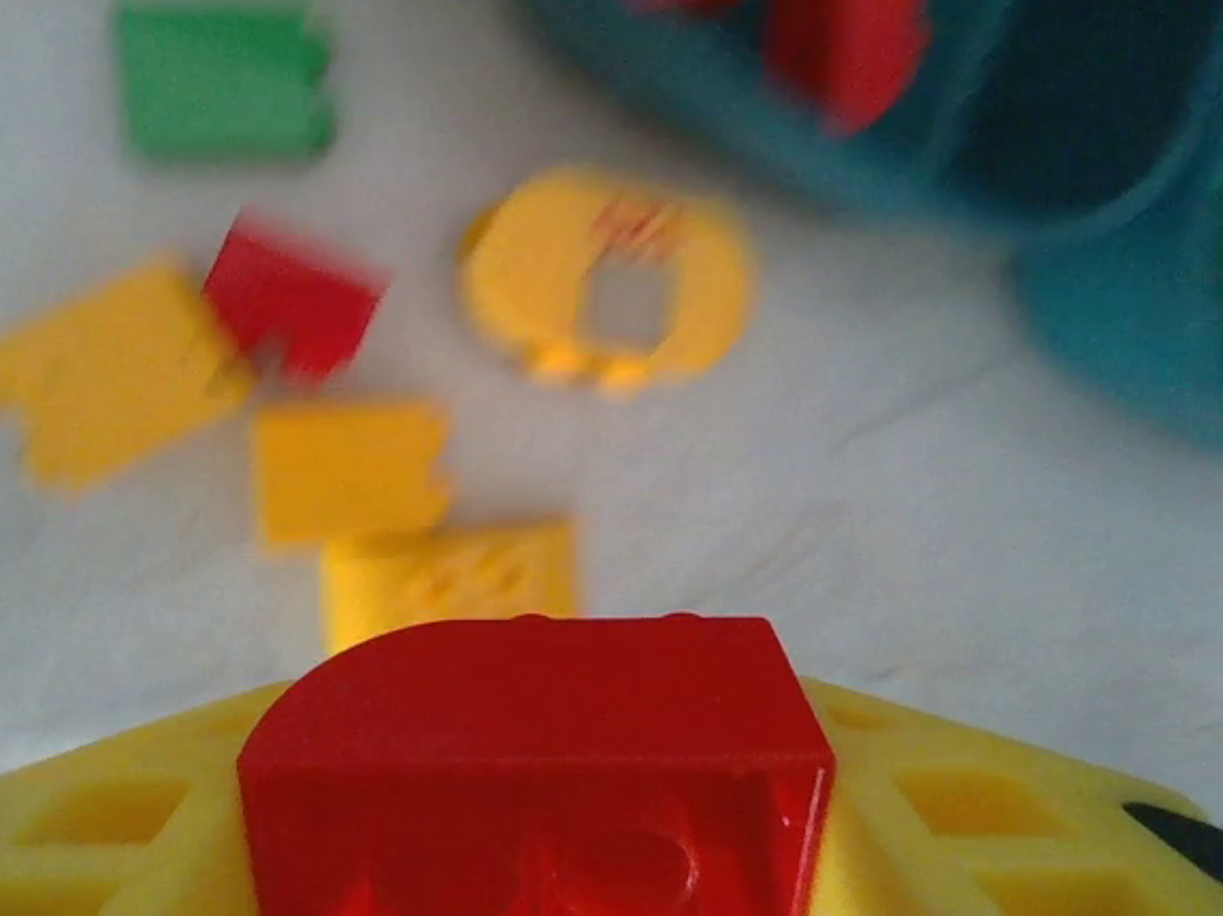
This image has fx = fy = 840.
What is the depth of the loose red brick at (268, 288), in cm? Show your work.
Actual size ~ 3.1 cm
Edge pixels: (214, 262), (363, 336)
Size in pixels = sqrt((363 - 214)**2 + (336 - 262)**2) = 166 px
Depth = focal length * actual size / size in pixels = 840 * 3.1 / 166 = 15.7 cm
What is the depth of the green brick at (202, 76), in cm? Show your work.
Actual size ~ 4.0 cm
Edge pixels: (118, 76), (324, 76)
Size in pixels = 324 - 118 = 206 px
Depth = focal length * actual size / size in pixels = 840 * 4.0 / 206 = 16.3 cm
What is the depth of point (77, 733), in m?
0.19
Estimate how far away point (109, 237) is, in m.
0.18
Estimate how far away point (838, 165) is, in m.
0.16
